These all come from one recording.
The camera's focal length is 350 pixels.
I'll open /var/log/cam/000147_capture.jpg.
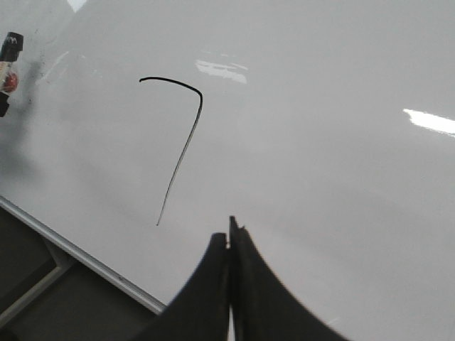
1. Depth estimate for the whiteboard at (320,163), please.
13.3 inches.
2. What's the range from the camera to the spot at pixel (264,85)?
14.5 inches.
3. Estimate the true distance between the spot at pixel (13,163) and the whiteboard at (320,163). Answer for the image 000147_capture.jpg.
19.9 inches.
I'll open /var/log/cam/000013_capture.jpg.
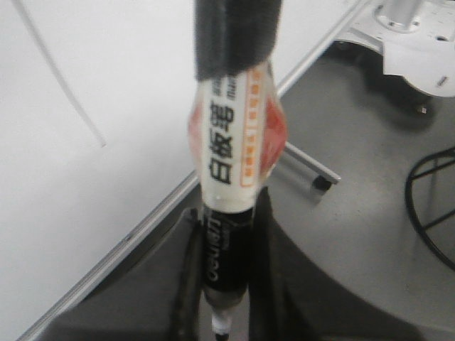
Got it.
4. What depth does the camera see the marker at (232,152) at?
3.4 inches.
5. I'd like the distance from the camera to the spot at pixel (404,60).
55.4 inches.
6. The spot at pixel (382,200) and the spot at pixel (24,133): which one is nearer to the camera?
The spot at pixel (24,133).
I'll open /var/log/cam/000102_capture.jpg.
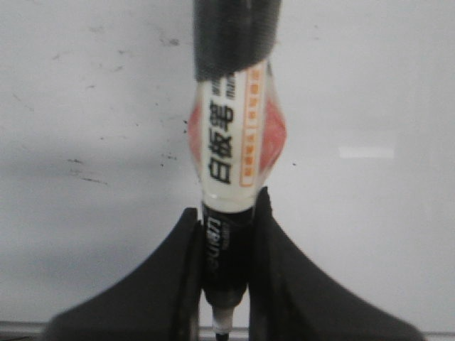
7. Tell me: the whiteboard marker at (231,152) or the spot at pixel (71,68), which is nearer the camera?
The whiteboard marker at (231,152).
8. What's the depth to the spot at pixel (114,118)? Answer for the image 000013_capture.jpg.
12.2 inches.
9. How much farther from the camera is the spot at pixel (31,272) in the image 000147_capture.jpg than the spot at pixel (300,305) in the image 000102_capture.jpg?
41.7 inches.
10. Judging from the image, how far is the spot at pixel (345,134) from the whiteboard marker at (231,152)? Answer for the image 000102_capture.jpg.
4.0 inches.
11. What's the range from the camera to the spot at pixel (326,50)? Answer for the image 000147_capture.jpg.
13.1 inches.
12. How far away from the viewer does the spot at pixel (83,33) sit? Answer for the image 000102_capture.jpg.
5.6 inches.
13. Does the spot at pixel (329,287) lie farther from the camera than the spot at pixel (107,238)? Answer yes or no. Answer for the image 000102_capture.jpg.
No.
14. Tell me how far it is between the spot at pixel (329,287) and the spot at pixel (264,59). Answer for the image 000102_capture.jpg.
2.1 inches.
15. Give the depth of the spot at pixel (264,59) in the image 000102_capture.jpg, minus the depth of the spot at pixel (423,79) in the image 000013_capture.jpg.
-50.2 inches.
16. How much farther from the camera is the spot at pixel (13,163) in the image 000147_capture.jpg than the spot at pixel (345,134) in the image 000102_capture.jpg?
16.3 inches.
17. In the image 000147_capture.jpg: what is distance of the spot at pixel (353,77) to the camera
12.7 inches.
